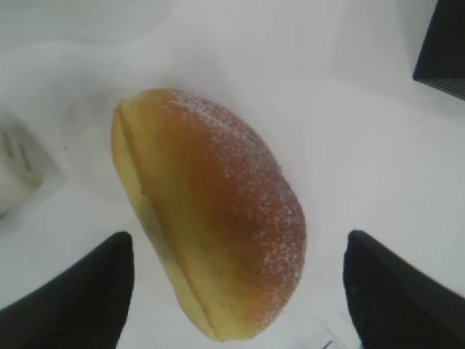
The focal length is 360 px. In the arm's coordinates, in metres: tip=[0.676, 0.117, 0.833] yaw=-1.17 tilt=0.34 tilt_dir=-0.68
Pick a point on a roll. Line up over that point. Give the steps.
Roll: pixel (211, 217)
Going straight down, the gripper lands at: (236, 251)
Gap right in the image ~ -0.008 m
Gap up in the image ~ 0.013 m
Image right, in the arm's axes = (cos(yaw), sin(yaw)) = (cos(-1.17), sin(-1.17)) = (0.390, -0.921)
Image up, in the arm's axes = (-sin(yaw), cos(yaw)) = (0.921, 0.390)
Move = gap right * image right + gap up * image up = -0.008 * (0.390, -0.921) + 0.013 * (0.921, 0.390) = (0.009, 0.012) m
New position = tip + move = (0.676, 0.117) + (0.009, 0.012) = (0.685, 0.129) m
Distance to move = sqrt(0.009**2 + 0.012**2) = 0.015 m
Lined up already (within 0.02 m)? 0.015 < 0.02, so yes
